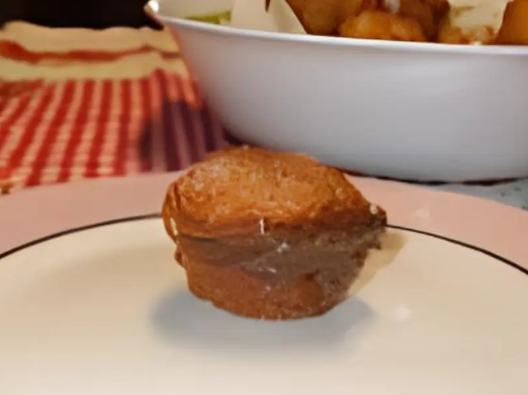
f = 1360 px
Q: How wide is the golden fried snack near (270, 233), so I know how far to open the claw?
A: Approximately 7.0 cm
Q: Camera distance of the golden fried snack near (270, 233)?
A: Approximately 42.3 cm
